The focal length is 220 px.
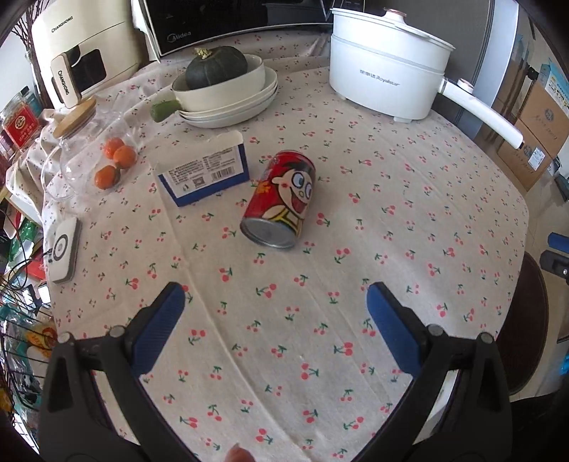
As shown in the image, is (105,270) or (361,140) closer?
(105,270)

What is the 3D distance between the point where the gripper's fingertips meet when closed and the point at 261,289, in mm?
62

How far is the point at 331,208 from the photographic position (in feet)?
0.730

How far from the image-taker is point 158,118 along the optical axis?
0.857ft

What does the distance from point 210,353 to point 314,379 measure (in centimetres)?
9.0

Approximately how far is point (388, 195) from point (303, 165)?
109 millimetres

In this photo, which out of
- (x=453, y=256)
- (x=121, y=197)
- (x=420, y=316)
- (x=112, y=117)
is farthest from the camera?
(x=112, y=117)

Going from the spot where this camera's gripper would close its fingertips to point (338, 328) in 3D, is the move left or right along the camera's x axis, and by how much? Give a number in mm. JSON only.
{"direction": "right", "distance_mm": 54}

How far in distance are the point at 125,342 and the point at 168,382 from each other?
0.450ft

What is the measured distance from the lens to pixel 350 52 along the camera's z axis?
25.2 cm

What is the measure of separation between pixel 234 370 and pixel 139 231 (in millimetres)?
183

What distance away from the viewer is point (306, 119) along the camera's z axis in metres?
0.304

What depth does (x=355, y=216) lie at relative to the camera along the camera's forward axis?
21.4cm

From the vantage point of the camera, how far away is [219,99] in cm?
25.8

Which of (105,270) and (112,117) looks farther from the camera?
(112,117)

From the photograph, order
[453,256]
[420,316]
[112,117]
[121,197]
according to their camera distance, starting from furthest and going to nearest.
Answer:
[112,117]
[121,197]
[453,256]
[420,316]

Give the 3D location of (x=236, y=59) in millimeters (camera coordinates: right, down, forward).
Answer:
(-57, -242, 254)

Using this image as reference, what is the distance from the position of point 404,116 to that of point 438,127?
0.099 metres

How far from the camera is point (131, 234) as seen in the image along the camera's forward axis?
21.9 cm

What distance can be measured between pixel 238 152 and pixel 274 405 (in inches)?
9.27

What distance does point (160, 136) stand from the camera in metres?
0.305

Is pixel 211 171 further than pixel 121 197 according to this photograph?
No

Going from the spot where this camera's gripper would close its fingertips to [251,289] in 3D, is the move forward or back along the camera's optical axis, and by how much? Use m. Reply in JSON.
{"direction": "forward", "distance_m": 0.056}

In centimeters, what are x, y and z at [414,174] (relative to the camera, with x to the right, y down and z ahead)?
(18.4, -6.5, 24.2)

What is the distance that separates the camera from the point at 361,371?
5.61 inches

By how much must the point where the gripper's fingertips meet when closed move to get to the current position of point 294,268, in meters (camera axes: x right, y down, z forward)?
(0.018, 0.006, 0.065)

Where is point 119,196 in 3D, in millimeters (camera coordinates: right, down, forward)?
(-219, -37, 250)
